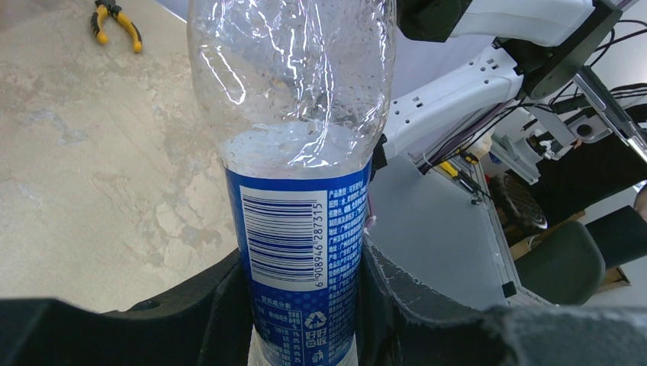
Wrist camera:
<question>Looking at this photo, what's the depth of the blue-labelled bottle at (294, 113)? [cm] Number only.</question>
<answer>8.6</answer>
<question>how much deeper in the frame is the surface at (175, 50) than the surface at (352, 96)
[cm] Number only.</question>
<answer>45.4</answer>
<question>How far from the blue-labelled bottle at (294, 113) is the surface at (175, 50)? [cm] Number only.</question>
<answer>55.8</answer>
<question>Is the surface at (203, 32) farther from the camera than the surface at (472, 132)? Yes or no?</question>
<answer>No.</answer>
